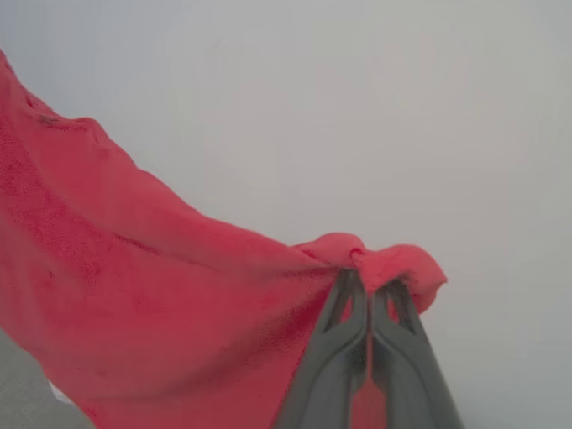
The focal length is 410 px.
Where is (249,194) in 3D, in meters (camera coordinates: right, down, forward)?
(-0.048, -0.028, 0.603)

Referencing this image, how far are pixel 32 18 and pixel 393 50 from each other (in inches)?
21.82

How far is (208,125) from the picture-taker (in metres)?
0.578

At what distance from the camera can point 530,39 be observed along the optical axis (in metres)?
0.334

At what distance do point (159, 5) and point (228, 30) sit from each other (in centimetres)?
10.4

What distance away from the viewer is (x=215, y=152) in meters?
0.597

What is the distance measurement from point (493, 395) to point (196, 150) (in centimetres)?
53.7

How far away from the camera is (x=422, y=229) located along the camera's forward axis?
18.73 inches

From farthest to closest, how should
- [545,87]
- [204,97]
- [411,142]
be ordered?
[204,97]
[411,142]
[545,87]

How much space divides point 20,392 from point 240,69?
43.8 cm

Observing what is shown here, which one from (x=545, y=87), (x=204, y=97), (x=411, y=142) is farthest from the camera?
(x=204, y=97)

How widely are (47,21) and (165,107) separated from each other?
0.739 feet

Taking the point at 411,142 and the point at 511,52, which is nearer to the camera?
the point at 511,52

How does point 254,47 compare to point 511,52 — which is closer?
point 511,52

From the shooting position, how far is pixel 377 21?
39.9 centimetres

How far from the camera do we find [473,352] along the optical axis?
0.525 metres

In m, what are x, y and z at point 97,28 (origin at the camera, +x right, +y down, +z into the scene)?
(-0.251, -0.252, 0.600)

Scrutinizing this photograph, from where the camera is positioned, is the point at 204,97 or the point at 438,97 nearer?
the point at 438,97

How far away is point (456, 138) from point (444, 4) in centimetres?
12.9

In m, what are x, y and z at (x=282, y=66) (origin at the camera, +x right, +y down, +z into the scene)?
(-0.004, -0.168, 0.477)

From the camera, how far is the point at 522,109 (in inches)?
14.15

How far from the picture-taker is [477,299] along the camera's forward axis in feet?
1.574

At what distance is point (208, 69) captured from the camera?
0.533 meters
